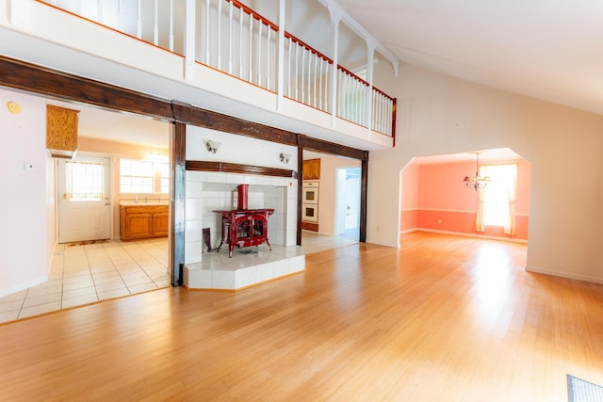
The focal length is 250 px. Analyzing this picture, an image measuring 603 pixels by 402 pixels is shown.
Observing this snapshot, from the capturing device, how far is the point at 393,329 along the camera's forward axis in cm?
253

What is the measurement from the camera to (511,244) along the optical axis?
23.7 ft

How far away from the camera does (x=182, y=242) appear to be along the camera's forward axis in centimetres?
356

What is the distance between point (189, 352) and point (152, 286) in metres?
1.77

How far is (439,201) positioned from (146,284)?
30.1ft

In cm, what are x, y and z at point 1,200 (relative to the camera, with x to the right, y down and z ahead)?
(-349, -1, 296)

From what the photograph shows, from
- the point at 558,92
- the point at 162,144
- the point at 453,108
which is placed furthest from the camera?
the point at 162,144

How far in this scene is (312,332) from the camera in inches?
95.4

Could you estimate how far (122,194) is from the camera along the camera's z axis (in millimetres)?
6797

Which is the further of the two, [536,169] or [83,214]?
[83,214]

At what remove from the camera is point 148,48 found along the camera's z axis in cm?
252

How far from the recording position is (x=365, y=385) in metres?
1.77

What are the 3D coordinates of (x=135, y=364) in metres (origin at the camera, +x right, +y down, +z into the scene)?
(-1.25, 1.23, 1.91)

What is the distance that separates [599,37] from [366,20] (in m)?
3.33

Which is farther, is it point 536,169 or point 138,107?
point 536,169

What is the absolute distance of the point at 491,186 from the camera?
796cm

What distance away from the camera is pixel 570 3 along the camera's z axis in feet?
6.13

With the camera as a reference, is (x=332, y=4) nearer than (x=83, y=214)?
Yes

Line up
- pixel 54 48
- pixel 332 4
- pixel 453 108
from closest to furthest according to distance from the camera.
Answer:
pixel 54 48
pixel 332 4
pixel 453 108

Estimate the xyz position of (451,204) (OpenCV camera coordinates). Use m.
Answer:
(5.23, 0.13, 8.88)

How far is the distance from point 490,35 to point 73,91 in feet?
14.8

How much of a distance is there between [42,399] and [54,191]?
207 inches

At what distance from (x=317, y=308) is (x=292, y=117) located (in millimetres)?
2721
